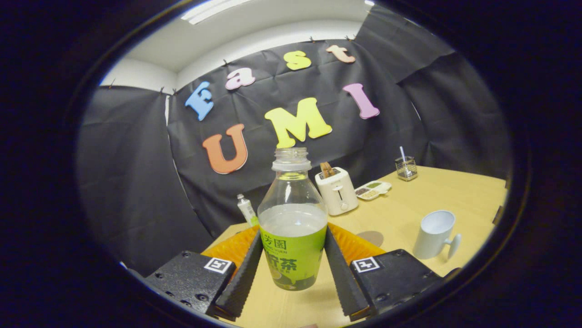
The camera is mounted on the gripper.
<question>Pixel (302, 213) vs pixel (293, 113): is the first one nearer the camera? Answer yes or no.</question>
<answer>Yes.</answer>
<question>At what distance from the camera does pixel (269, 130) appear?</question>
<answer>83.9 cm.</answer>
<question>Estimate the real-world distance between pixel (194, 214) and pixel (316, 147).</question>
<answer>92.3 cm.</answer>
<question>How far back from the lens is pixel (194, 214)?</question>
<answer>75.0 cm.</answer>
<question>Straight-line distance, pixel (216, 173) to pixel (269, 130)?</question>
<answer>45.6 cm.</answer>
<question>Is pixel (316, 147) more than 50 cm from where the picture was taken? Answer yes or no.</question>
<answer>Yes.</answer>
